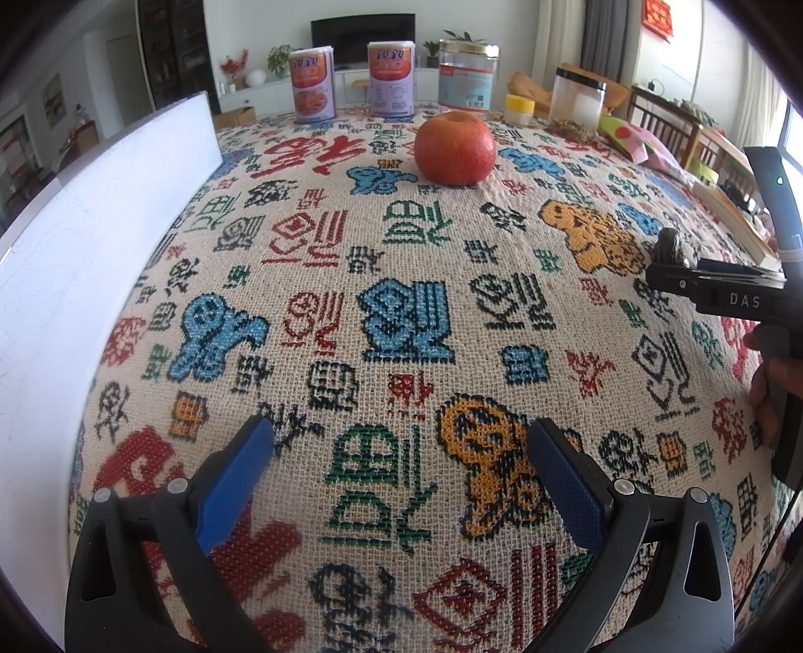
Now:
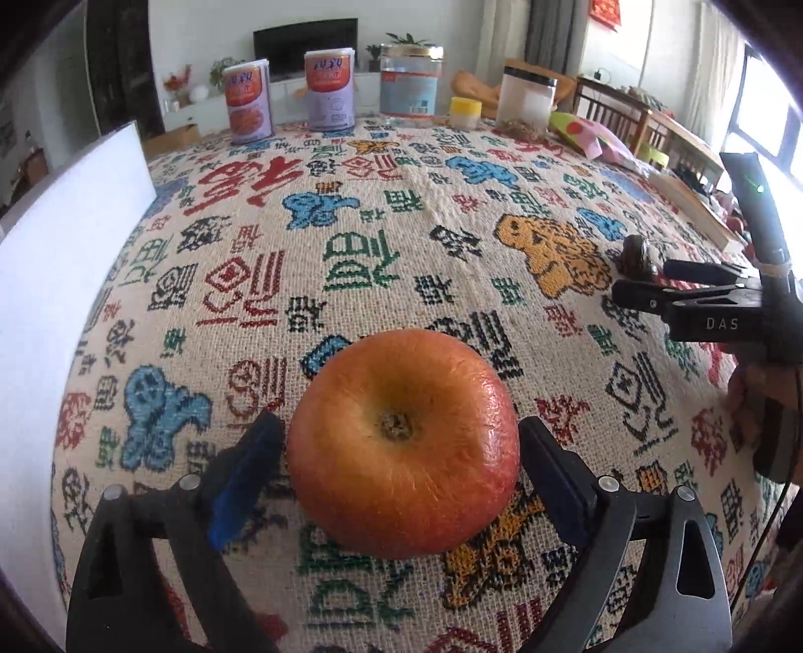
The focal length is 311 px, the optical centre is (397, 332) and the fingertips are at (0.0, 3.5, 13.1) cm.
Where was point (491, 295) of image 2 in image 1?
[532, 261]
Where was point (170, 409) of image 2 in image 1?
[227, 329]
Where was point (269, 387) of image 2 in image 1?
[325, 314]
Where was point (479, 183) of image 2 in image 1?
[528, 172]
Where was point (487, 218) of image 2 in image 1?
[533, 201]
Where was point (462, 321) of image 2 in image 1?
[504, 279]
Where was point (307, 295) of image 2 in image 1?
[367, 246]
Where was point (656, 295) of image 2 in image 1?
[685, 276]
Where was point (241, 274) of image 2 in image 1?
[306, 225]
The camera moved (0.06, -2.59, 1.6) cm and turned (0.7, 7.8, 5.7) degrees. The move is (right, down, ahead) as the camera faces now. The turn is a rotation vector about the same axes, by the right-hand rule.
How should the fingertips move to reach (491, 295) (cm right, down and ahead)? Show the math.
Same point in image 1: (532, 261)
Lens distortion: too large to triangulate
Estimated depth ≈ 16.3 cm
Right of the camera ≈ 5.1 cm
Down from the camera ≈ -2.0 cm
Offset = (right, down, depth) - fingertips = (5.1, -2.0, 16.3) - (0.0, 3.5, 13.1) = (5.1, -5.5, 3.2) cm
Would closing now pinch that exact spot? no
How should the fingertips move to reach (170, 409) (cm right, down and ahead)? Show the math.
Same point in image 1: (227, 329)
Lens distortion: too large to triangulate
Estimated depth ≈ 11.2 cm
Right of the camera ≈ -10.5 cm
Down from the camera ≈ 3.5 cm
Offset = (right, down, depth) - fingertips = (-10.5, 3.5, 11.2) - (0.0, 3.5, 13.1) = (-10.5, 0.0, -1.9) cm
Would closing now pinch that exact spot? no
